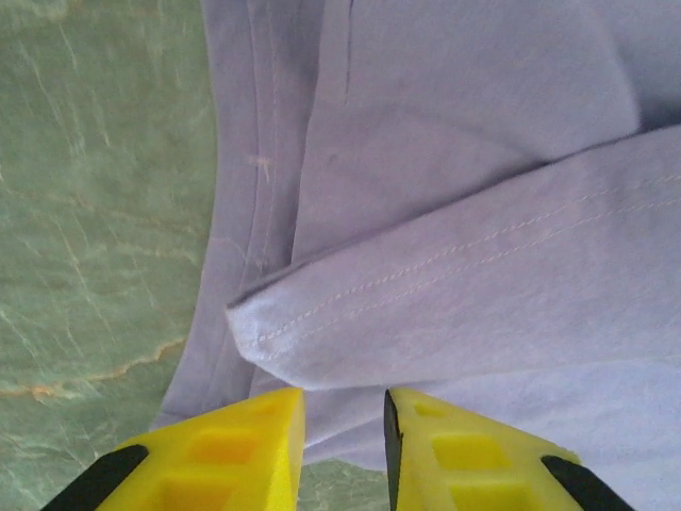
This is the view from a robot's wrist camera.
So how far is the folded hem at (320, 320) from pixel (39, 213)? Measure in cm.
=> ~10 centimetres
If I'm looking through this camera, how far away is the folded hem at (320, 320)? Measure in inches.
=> Depth: 5 inches.
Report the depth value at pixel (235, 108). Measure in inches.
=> Looks like 5 inches.
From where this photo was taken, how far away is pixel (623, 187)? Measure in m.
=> About 0.13 metres from the camera.
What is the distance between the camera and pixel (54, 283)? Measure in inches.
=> It's 6 inches away.
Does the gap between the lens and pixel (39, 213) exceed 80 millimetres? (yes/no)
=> yes
